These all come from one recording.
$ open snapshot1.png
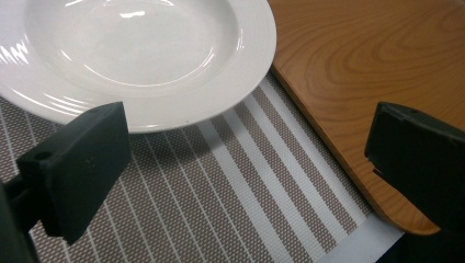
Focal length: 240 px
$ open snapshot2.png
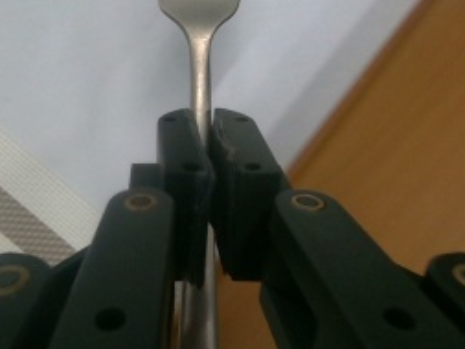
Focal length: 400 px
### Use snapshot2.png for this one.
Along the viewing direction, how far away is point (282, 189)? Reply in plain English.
From the lens, point (282, 189) is about 3.4 inches away.

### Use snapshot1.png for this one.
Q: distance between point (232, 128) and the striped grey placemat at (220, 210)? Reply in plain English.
The vector from point (232, 128) to the striped grey placemat at (220, 210) has a length of 2.4 inches.

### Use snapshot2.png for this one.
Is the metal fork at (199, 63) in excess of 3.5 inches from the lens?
yes

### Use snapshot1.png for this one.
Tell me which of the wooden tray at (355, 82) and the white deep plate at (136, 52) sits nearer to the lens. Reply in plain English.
Comparing the wooden tray at (355, 82) and the white deep plate at (136, 52), the smaller distance from the camera belongs to the white deep plate.

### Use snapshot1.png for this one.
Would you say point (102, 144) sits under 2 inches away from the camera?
no

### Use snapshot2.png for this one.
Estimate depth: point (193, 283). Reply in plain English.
The distance between the lens and point (193, 283) is 3.6 inches.

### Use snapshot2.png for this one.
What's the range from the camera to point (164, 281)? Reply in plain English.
Point (164, 281) sits 2.3 inches from the camera.

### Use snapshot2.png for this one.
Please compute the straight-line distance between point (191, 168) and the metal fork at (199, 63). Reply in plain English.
The distance separating point (191, 168) and the metal fork at (199, 63) is roughly 1.5 inches.

